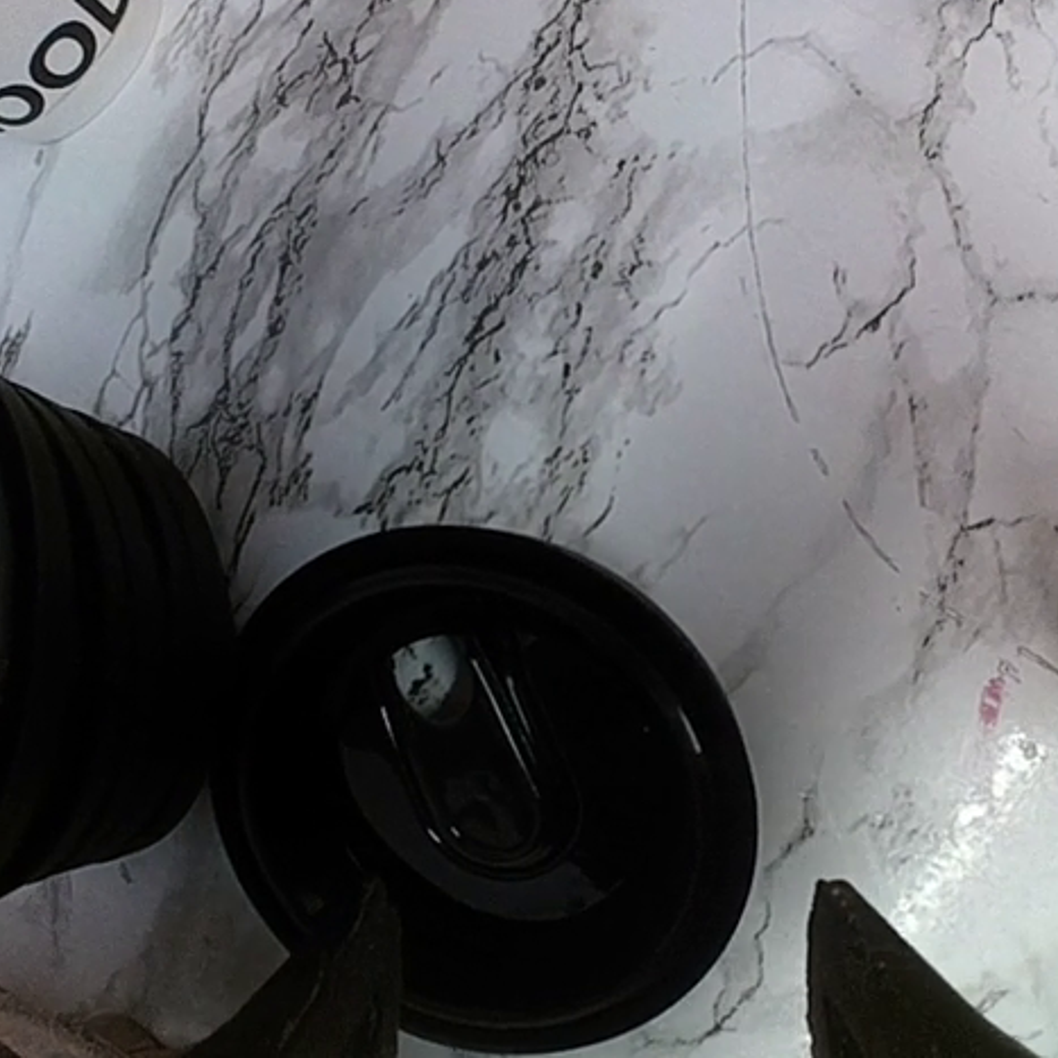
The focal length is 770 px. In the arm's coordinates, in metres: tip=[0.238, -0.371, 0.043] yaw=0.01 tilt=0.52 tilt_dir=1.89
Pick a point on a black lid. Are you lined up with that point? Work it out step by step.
Black lid: pixel (485, 730)
Spot straight below the gripper: (624, 871)
Gap right in the image ≈ -0.023 m
Gap up in the image ≈ 0.022 m
Image right, in the arm's axes = (cos(yaw), sin(yaw)) = (cos(0.01), sin(0.01)) = (1.000, 0.010)
Image up, in the arm's axes = (-sin(yaw), cos(yaw)) = (-0.010, 1.000)
Move = gap right · image right + gap up · image up = -0.023 · (1.000, 0.010) + 0.022 · (-0.010, 1.000) = (-0.023, 0.022) m
Goal = tip + move = (0.238, -0.371) + (-0.023, 0.022) = (0.215, -0.349) m
Length of the move = √((-0.023)² + 0.022²) = 0.032 m
Lined up (within 0.02 m)? 0.032 ≥ 0.02, so no
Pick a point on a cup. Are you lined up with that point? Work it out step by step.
Cup: pixel (19, 50)
Spot straight below the gripper: (624, 871)
Gap right in the image ≈ -0.140 m
Gap up in the image ≈ 0.175 m
Image right, in the arm's axes = (cos(yaw), sin(yaw)) = (cos(0.01), sin(0.01)) = (1.000, 0.010)
Image up, in the arm's axes = (-sin(yaw), cos(yaw)) = (-0.010, 1.000)
Move = gap right · image right + gap up · image up = -0.140 · (1.000, 0.010) + 0.175 · (-0.010, 1.000) = (-0.142, 0.174) m
Goal = tip + move = (0.238, -0.371) + (-0.142, 0.174) = (0.096, -0.197) m
Length of the move = √((-0.142)² + 0.174²) = 0.225 m
Lined up (within 0.02 m)? 0.225 ≥ 0.02, so no
